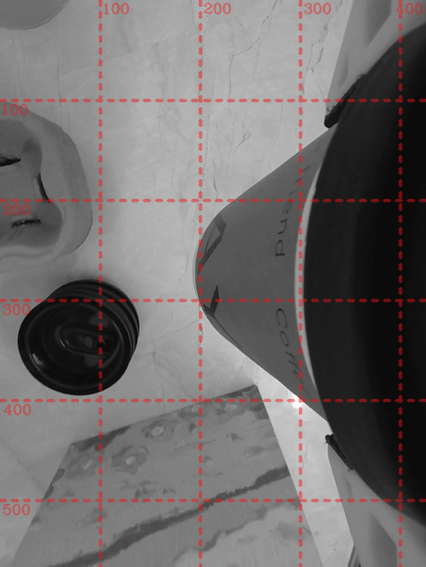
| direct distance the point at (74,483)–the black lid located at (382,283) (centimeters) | 34.5 |
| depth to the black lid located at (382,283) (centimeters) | 5.1 |
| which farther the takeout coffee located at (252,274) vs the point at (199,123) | point at (199,123) |
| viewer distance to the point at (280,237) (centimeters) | 7.1 |
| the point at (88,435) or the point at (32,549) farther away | point at (88,435) |
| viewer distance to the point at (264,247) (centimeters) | 7.8 |
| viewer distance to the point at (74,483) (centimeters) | 30.8 |
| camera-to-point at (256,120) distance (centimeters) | 30.8 |
